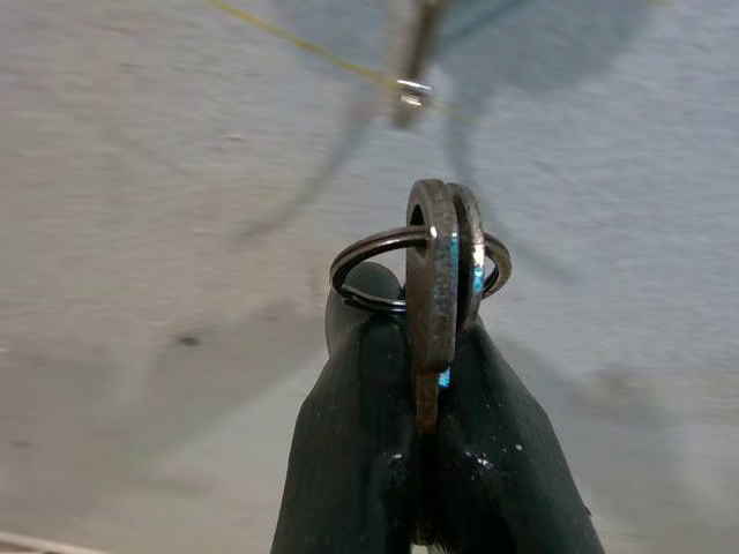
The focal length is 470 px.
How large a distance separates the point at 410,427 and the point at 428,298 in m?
0.017

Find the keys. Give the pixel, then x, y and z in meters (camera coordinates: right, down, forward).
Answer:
(433, 268), at (0.009, -0.002, 0.063)

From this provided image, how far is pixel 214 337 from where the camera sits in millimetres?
169

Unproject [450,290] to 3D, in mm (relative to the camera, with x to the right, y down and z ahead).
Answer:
(11, 1, 63)

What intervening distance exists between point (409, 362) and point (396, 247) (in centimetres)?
1.8

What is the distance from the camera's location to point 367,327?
77 millimetres

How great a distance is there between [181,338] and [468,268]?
0.445ft

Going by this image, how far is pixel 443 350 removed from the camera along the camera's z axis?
0.210 feet

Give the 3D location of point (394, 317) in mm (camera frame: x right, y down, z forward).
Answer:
(4, 7, 83)

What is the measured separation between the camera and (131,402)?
0.209 m

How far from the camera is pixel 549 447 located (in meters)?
0.063

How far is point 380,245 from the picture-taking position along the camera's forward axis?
0.247 ft

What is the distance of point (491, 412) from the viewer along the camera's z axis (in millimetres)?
62

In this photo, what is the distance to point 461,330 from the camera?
0.071 metres
